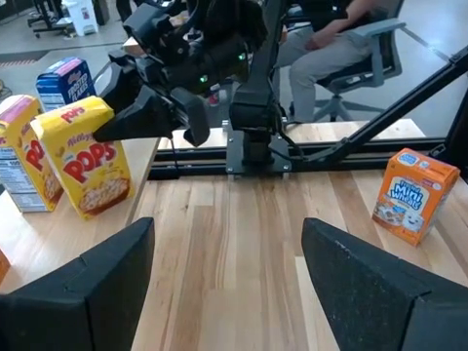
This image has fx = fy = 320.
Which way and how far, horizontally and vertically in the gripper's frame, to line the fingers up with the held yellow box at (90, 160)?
13.5 centimetres to the left, 4.4 centimetres down
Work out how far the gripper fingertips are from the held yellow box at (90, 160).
27.4 centimetres
